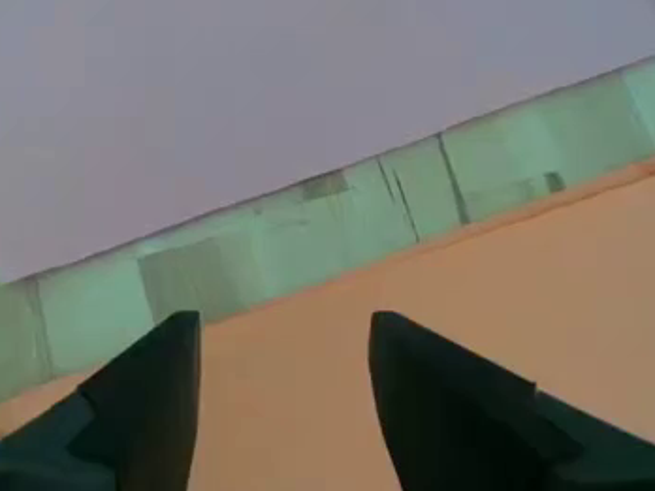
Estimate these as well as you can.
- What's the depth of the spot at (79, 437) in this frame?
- about 5.9 centimeters
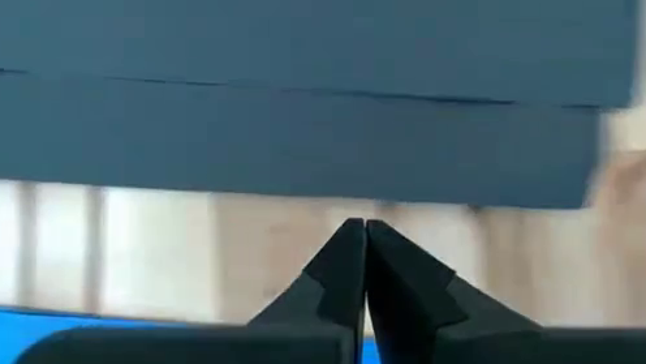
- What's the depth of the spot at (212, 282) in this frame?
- about 15.8 centimeters
